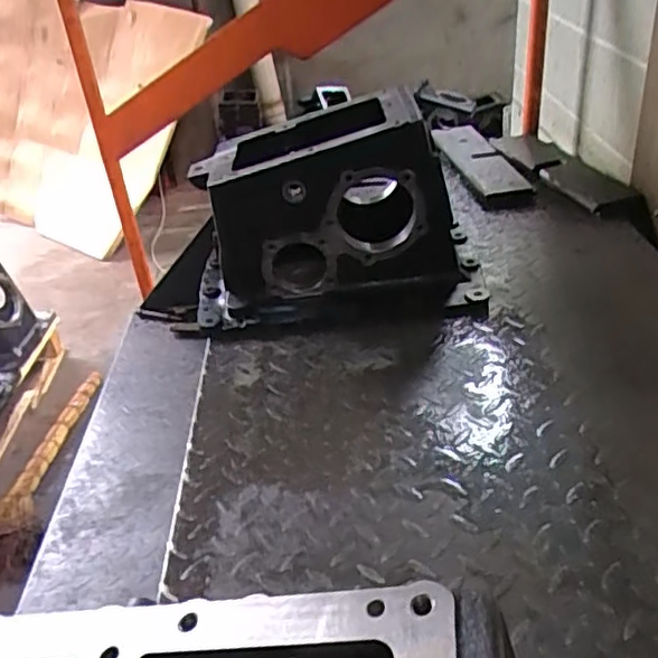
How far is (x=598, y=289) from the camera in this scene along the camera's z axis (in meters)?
0.88

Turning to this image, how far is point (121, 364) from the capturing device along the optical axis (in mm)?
1354

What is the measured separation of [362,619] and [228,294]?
0.64m

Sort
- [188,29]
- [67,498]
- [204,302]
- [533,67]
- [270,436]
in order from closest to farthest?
1. [270,436]
2. [204,302]
3. [67,498]
4. [533,67]
5. [188,29]

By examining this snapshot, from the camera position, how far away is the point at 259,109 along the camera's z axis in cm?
268.6

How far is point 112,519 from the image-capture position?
101.2 cm

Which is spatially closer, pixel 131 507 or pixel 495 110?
pixel 131 507

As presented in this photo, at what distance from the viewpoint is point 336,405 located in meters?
0.74

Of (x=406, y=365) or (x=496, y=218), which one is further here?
(x=496, y=218)

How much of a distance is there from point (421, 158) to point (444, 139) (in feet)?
1.60

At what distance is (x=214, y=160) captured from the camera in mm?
894

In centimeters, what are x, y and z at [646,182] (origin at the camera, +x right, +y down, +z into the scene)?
(47.4, -21.8, 102.2)

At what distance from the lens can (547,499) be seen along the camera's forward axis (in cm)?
60.7

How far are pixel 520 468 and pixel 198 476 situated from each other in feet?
1.02

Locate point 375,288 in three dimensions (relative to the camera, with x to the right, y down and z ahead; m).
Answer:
(0.061, -0.053, 0.893)

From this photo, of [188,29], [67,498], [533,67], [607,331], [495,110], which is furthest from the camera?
[495,110]

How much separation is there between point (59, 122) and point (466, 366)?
7.954ft

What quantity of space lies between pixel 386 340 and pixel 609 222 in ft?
1.39

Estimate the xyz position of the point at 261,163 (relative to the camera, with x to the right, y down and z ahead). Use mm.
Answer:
(-80, -196, 813)

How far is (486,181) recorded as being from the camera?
111.3cm

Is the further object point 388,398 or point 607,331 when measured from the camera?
point 607,331

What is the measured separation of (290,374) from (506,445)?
10.23 inches

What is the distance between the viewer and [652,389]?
0.72 m
